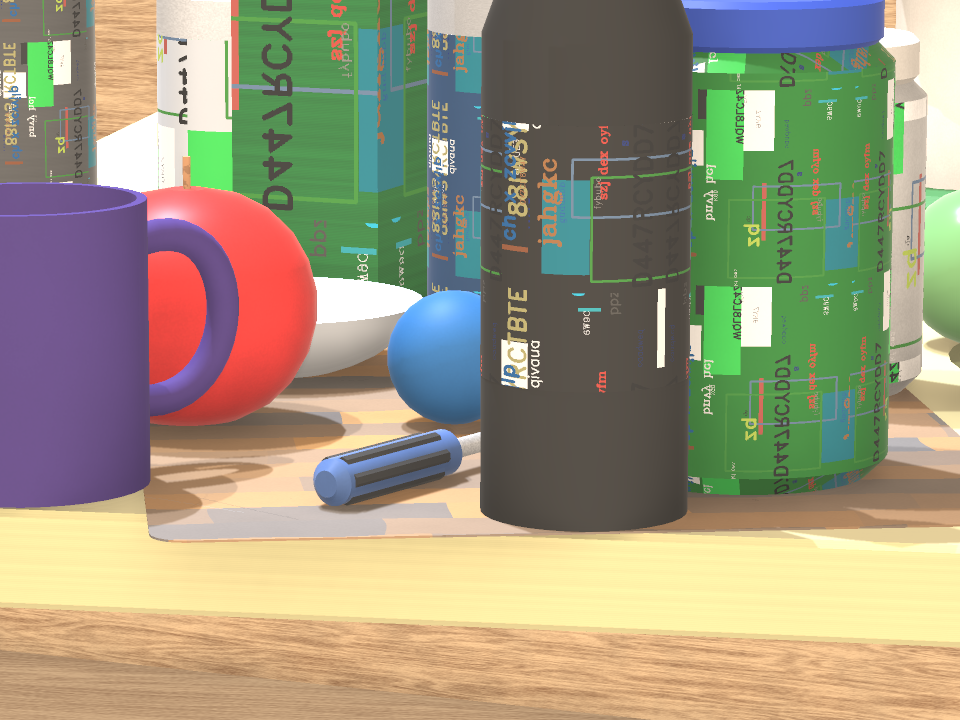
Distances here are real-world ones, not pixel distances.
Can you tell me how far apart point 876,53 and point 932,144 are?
16.16 inches

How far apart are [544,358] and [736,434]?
0.077 metres

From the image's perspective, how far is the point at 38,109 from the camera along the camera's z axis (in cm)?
156.2

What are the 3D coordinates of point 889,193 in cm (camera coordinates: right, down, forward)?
(12.1, -4.9, 121.2)

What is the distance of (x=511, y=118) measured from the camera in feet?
3.747

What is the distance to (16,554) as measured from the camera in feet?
3.887

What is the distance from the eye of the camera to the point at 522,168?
1.142m

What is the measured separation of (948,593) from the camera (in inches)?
44.97

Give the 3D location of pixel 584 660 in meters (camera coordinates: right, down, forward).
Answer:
(0.108, 0.311, 4.228)

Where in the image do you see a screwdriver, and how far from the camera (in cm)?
[391,466], 119.4 cm

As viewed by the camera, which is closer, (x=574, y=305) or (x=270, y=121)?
(x=574, y=305)

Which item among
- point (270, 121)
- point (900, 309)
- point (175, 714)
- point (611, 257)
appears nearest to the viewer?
point (611, 257)

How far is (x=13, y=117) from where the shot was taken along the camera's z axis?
61.39 inches

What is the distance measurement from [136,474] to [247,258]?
0.098 meters

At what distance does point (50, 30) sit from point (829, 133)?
463 mm

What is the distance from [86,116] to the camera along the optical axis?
157.9 centimetres

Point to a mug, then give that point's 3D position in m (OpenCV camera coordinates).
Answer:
(91, 339), at (-0.112, -0.006, 1.182)

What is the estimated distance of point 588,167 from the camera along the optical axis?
113.5 cm

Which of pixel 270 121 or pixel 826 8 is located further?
pixel 270 121
